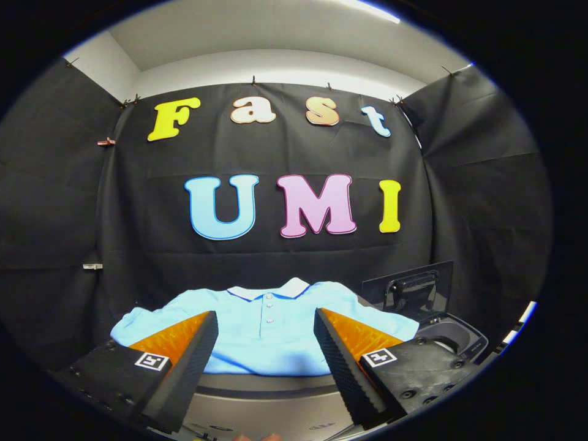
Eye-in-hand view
Input: Estimate the distance that separates point <397, 199> and point <273, 268>. Answer in inches.
Output: 29.7in.
Input: which one is more distant point <204, 176> or point <325, 324>
Output: Point <204, 176>.
Input: Do you have the light blue polo shirt in sight?
Output: Yes.
